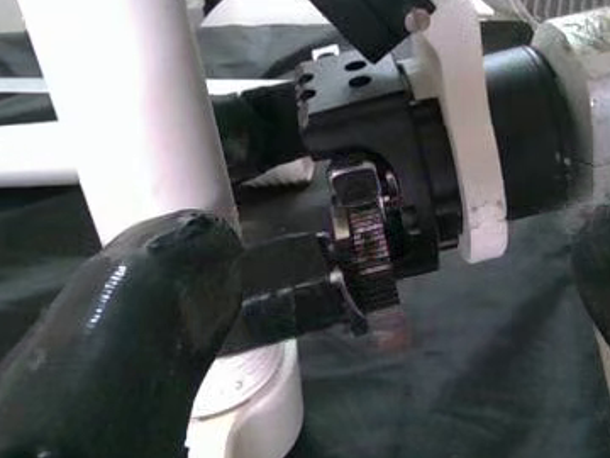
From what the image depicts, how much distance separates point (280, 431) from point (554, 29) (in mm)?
162

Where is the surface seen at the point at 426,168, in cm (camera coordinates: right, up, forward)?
(3.2, 1.6, 17.8)

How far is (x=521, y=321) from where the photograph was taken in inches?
11.88

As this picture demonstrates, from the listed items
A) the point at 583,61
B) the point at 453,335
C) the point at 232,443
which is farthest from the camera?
the point at 453,335

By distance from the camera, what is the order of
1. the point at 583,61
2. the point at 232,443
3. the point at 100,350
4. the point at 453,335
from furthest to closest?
1. the point at 453,335
2. the point at 232,443
3. the point at 583,61
4. the point at 100,350

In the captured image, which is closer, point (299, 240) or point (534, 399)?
point (299, 240)

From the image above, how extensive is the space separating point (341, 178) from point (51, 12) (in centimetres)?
8.6

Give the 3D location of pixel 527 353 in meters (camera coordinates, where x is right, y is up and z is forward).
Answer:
(0.095, -0.053, 0.287)

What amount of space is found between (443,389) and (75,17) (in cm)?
19.3

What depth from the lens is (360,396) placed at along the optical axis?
11.01 inches

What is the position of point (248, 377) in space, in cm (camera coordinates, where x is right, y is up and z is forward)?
(-1.8, -4.8, 22.9)

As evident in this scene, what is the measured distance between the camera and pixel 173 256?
0.275ft

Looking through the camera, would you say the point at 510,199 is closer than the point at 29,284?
Yes

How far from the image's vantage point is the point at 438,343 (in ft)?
0.977

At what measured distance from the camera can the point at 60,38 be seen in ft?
0.600

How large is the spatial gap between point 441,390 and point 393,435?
29mm

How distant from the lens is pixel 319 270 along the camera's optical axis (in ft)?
0.589

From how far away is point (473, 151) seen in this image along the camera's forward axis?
0.564ft

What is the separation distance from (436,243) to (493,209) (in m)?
0.018

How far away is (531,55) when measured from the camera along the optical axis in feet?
0.600

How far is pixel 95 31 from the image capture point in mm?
179

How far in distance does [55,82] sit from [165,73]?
3.2 cm

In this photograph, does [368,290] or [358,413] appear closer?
[368,290]
